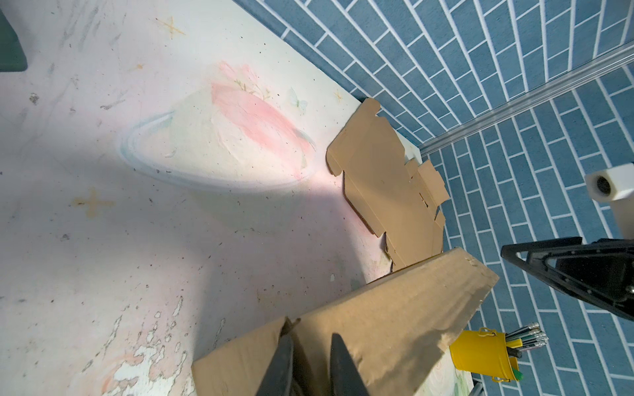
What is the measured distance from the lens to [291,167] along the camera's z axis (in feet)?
1.130

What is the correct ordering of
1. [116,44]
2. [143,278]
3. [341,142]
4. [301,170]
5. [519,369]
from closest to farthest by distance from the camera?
[143,278], [116,44], [301,170], [341,142], [519,369]

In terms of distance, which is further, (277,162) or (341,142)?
(341,142)

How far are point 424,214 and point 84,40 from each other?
751 millimetres

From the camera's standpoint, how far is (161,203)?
0.216 m

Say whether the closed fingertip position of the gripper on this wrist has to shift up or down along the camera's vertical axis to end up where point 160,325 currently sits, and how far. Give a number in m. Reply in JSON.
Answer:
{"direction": "down", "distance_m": 0.037}

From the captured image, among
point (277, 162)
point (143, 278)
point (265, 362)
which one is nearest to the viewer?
point (265, 362)

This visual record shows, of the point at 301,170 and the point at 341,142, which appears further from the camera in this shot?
the point at 341,142

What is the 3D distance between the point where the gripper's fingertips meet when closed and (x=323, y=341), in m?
0.009

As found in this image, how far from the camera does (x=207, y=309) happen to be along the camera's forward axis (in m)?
0.220

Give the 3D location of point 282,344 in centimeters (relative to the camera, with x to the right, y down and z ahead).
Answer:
(-1.0, 4.6, 8.6)

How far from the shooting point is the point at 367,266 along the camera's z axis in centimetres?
41.4

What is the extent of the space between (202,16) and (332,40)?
259 mm

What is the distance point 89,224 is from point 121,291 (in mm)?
57

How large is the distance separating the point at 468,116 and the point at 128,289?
94.5 centimetres

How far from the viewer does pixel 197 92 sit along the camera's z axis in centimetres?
27.0

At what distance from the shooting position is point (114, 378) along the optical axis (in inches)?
6.54

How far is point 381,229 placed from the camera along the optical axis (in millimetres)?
471

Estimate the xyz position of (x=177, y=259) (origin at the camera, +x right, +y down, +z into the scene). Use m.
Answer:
(-0.125, 0.038, 0.213)

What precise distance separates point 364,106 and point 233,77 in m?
0.361

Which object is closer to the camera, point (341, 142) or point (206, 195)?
point (206, 195)

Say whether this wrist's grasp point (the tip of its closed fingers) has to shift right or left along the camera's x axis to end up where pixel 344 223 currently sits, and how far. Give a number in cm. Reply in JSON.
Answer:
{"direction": "right", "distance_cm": 6.6}

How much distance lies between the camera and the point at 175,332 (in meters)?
0.198

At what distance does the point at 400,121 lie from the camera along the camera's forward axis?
0.717m

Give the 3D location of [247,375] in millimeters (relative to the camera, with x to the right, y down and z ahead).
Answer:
(-33, 79, 119)

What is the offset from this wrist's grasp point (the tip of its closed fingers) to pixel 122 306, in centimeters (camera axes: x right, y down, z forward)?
(-15.0, 1.7, 8.5)

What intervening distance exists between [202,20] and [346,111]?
310 millimetres
